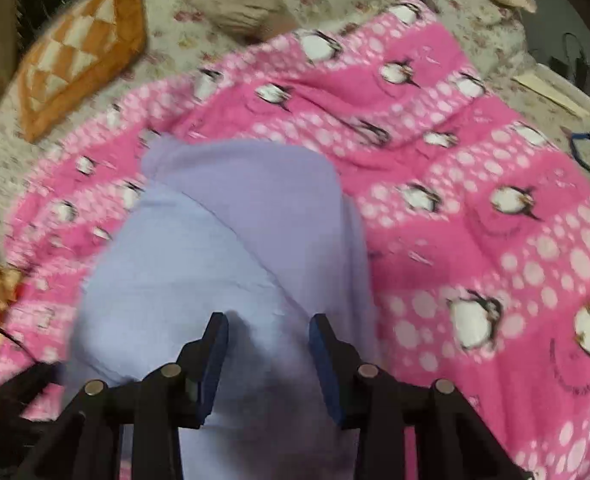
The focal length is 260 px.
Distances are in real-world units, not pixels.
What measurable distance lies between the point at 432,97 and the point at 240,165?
270 mm

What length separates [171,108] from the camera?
305 millimetres

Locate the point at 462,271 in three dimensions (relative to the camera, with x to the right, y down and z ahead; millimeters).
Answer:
(143, 25, 189)

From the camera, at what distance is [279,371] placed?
0.368 feet

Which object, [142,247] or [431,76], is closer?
[142,247]

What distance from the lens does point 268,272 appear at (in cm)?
14.5

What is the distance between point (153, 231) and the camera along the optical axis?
167 millimetres

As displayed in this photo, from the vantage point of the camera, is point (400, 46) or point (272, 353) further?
point (400, 46)

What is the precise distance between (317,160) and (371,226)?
0.091 meters

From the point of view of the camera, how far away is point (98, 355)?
0.115 m

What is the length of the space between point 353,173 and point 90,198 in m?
0.440

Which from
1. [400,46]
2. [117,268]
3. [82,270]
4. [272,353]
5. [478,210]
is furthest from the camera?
[82,270]

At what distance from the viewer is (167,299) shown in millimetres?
132

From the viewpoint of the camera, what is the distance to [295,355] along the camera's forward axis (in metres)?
0.117

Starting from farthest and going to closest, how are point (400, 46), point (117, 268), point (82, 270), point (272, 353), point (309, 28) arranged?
point (82, 270) > point (309, 28) > point (400, 46) > point (117, 268) > point (272, 353)

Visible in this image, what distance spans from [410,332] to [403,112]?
25.3 centimetres

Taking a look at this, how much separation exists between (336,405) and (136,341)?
11.2cm

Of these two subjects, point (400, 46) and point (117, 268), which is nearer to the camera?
point (117, 268)

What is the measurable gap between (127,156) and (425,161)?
1.354 feet

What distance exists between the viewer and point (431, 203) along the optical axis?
9.83 inches

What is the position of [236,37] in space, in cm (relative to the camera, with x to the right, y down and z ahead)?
(-7.9, -31.3, 30.8)

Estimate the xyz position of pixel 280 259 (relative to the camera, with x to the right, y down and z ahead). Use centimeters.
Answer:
(-0.9, 1.1, 14.9)

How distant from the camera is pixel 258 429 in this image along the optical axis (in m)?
0.096
